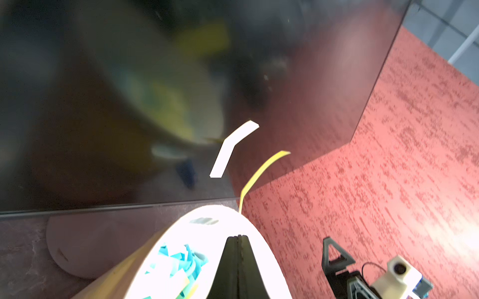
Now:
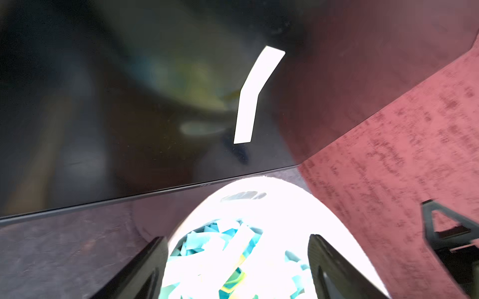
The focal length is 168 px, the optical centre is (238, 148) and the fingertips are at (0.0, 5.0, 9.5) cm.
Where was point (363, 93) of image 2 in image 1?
[293, 150]
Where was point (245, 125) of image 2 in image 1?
[220, 167]
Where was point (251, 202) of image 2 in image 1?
[203, 228]
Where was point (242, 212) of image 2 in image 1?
[192, 237]
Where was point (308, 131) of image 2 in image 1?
[251, 170]
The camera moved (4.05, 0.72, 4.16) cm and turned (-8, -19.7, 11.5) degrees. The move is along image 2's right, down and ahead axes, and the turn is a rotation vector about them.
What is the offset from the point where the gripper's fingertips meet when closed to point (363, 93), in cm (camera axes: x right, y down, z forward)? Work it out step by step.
In image 1: (293, 150)
Lens distortion: small, but non-square pixels can throw off triangulation
Depth ≈ 23.3 cm
Right of the camera ≈ 17.4 cm
Down from the camera ≈ -7.1 cm
From the fingertips = (right, down, depth) - fingertips = (17.4, -7.1, 23.3) - (0.0, 5.0, 9.5) = (17.4, -12.1, 13.8) cm
Between the fingers? no
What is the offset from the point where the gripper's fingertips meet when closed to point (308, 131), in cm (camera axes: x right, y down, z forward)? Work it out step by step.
In image 1: (251, 170)
Lens distortion: small
Corrected for the turn = (251, 170) rotated by (8, 19.7, -11.5) degrees = (315, 138)
Parallax in x = 315 - 308 = 7 px, too small to triangulate
Depth ≈ 27.0 cm
Right of the camera ≈ 11.4 cm
Down from the camera ≈ -2.5 cm
From the fingertips = (right, down, depth) - fingertips = (11.4, -2.5, 27.0) - (0.0, 5.0, 9.5) = (11.4, -7.5, 17.5) cm
Between the fingers? no
